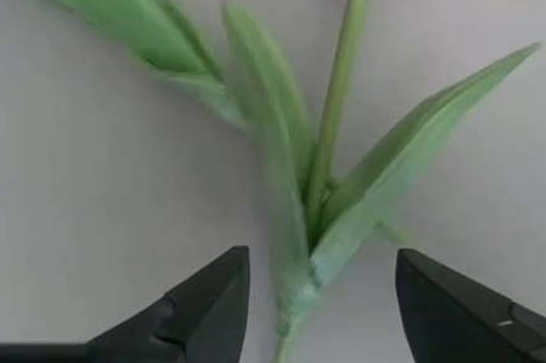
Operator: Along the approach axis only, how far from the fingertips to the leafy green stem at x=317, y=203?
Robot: Around 0.7 cm forward.
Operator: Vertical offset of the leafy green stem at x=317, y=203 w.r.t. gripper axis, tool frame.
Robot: That's 1.4 cm up, gripper frame.
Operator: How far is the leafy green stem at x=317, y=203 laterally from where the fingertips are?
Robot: Estimate: 0.3 cm left.
